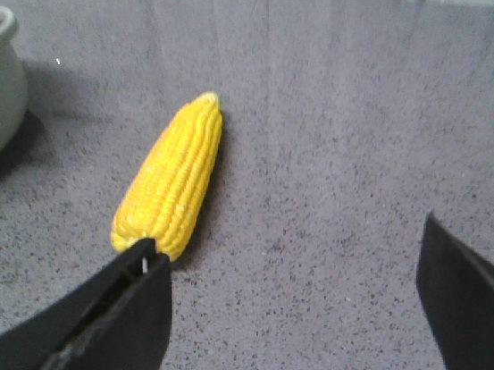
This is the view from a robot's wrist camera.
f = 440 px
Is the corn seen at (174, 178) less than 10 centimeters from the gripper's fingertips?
No.
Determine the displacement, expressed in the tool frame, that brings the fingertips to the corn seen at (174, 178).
7.9 centimeters to the left / 5.7 centimeters down / 17.8 centimeters forward.
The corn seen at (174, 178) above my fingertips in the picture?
Yes.
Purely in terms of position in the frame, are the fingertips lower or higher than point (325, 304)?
Higher.
